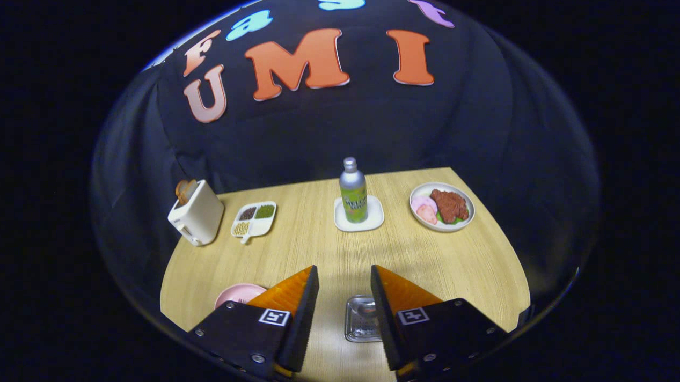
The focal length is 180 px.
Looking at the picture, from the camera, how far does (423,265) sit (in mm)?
316

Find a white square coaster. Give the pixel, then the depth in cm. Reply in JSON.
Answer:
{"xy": [375, 213], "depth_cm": 47.5}

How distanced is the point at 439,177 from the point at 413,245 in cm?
35.1

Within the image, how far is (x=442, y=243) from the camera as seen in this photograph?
13.72 inches

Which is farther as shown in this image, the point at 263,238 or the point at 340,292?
the point at 263,238

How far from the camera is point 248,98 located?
0.514m

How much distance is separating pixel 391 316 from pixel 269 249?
0.440 meters

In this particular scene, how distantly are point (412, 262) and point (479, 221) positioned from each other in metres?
0.246

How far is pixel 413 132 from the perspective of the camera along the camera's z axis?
23.29 inches

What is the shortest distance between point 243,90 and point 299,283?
725mm

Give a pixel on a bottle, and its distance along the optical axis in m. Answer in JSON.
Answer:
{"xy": [353, 192], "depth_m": 0.385}

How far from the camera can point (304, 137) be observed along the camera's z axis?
2.086 ft

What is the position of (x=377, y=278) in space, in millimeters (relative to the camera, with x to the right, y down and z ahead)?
(27, 73, 111)

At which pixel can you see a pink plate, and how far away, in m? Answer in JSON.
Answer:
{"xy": [237, 294], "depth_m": 0.291}

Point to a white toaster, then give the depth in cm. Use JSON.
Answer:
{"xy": [197, 213], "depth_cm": 41.3}

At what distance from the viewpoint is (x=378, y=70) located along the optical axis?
0.438 meters

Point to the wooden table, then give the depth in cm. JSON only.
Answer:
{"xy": [329, 250], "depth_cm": 40.1}

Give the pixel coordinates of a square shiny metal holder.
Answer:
(360, 318)

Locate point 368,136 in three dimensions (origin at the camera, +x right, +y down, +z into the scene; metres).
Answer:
(0.104, -0.235, 0.618)

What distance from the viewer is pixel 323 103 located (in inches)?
21.22

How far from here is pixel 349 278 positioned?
0.328m

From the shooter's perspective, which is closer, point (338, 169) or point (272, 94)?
point (272, 94)

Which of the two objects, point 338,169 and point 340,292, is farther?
point 338,169
